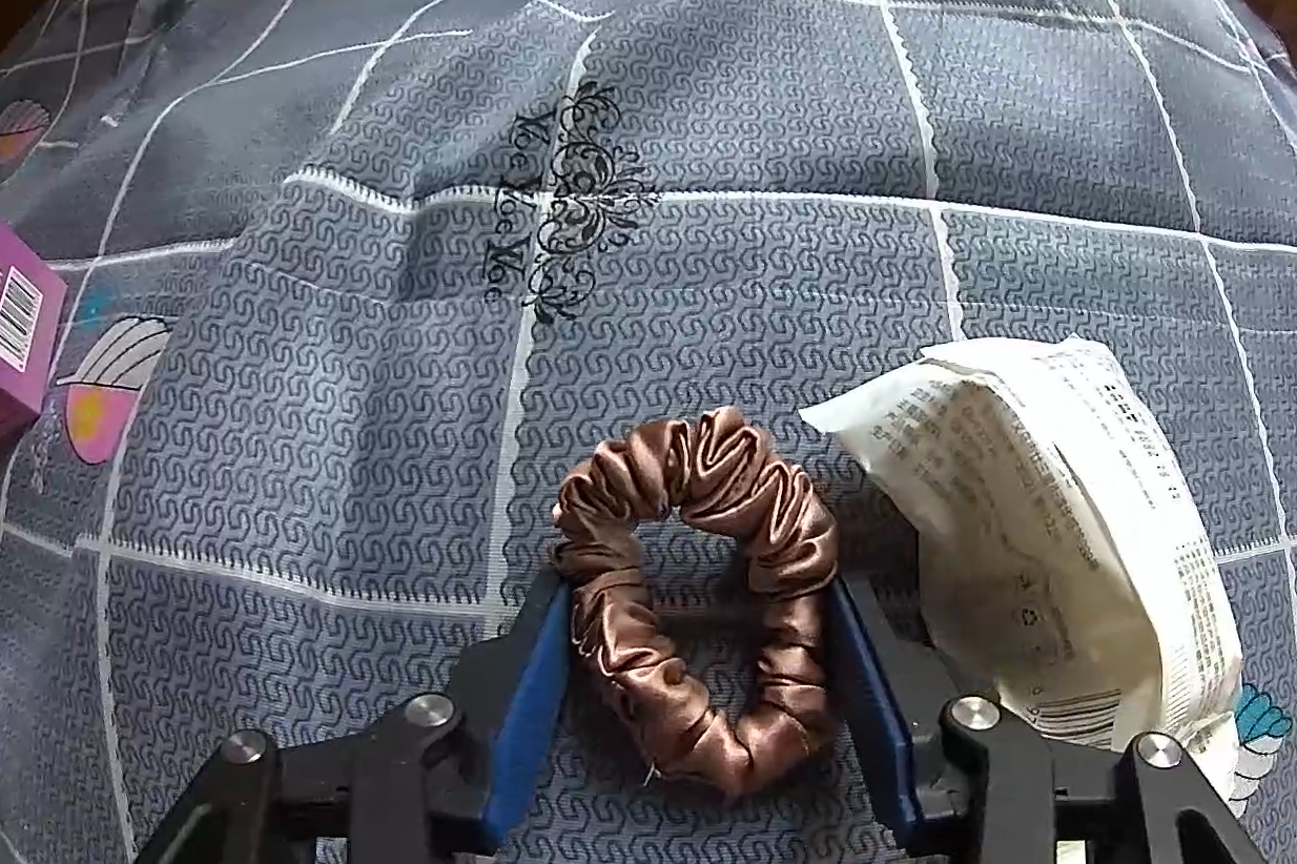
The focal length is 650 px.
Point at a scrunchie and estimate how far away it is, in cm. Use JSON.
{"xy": [717, 469], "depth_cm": 10.9}
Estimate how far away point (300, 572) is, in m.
0.12
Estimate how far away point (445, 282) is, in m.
0.15
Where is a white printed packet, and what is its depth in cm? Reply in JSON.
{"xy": [940, 430], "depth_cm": 10.1}
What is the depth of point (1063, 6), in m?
0.19
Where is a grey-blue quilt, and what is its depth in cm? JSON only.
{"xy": [525, 107], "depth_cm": 16.6}
